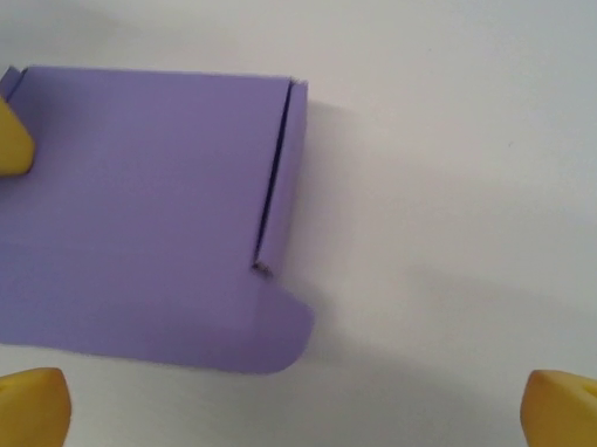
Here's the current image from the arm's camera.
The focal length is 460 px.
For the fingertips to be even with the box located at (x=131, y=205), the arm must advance 3.9 inches.
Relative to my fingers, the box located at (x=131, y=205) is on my left.
